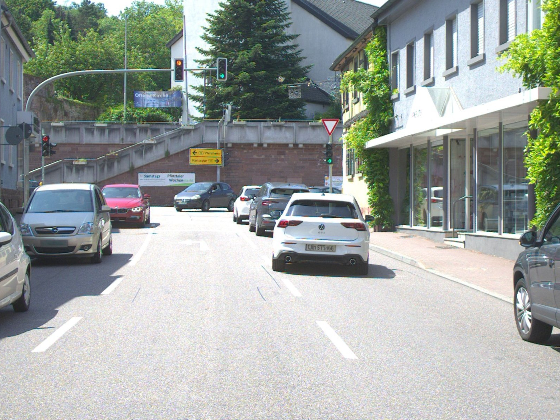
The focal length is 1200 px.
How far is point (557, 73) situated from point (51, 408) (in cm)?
1477

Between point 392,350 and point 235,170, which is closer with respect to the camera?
point 392,350

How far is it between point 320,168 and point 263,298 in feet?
193

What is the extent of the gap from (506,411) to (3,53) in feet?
101

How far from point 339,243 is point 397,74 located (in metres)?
17.0

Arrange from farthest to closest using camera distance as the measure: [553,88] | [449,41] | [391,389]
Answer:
[449,41] → [553,88] → [391,389]

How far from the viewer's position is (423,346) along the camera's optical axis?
1209 centimetres

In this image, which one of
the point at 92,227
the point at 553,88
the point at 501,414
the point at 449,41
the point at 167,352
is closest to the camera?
the point at 501,414

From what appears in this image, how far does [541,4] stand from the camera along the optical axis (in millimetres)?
23328

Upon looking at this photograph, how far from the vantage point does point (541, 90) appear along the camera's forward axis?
22798 millimetres

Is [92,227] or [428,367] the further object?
[92,227]

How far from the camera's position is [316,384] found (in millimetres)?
9363

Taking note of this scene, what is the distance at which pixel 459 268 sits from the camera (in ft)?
76.5

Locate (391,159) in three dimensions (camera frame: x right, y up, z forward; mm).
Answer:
(3436, 1546, 37084)

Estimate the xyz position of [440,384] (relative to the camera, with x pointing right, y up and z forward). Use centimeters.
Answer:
(130, -140, 972)

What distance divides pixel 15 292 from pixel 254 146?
6135 cm

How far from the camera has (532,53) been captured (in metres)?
21.3

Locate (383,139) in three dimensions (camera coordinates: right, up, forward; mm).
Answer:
(3108, 2098, 36065)

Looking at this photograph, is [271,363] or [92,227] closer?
[271,363]

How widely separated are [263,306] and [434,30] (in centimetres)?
1876

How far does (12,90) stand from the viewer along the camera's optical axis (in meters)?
40.0

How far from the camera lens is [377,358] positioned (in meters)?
11.1

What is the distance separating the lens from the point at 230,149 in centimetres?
7389
